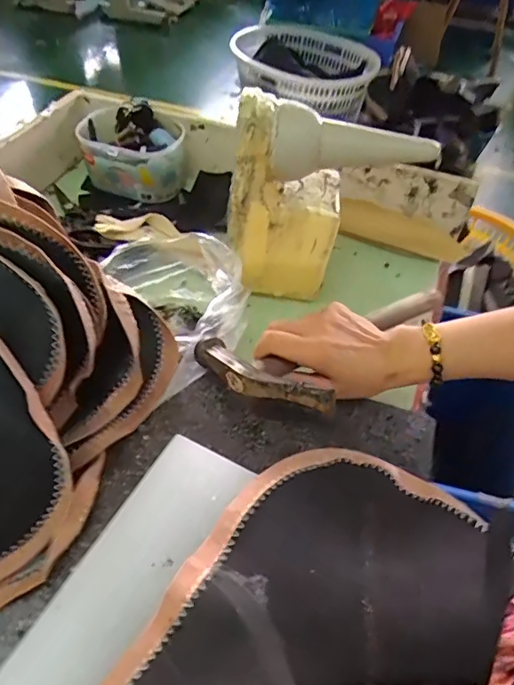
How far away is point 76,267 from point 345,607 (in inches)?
11.69

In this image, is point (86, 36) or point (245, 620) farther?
point (86, 36)

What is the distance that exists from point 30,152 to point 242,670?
0.59m

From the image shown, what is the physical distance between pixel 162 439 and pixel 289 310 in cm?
21.6

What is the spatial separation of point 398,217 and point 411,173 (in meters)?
0.05

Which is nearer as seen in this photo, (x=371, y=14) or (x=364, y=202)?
(x=364, y=202)

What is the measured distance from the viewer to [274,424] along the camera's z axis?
0.43 meters

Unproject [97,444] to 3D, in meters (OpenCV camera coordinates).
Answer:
(-0.124, 0.079, 0.398)

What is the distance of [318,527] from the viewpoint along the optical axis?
34.6cm

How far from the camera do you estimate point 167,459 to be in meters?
0.39

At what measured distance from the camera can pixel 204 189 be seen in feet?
2.19

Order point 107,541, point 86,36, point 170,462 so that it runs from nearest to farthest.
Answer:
point 107,541 → point 170,462 → point 86,36

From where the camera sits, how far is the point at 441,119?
1792 mm

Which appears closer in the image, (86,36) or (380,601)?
(380,601)

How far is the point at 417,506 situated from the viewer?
14.76 inches

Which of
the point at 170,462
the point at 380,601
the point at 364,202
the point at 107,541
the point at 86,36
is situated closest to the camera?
the point at 380,601

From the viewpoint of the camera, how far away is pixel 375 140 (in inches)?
18.51

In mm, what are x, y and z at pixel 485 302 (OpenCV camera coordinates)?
(579, -102, 1288)

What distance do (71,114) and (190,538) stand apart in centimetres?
57.2

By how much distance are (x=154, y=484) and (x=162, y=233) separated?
32.1 centimetres

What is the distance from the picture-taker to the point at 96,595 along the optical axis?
12.65 inches

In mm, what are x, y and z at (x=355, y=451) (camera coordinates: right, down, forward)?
(80, 89, 414)

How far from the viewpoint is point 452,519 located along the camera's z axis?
1.145 feet
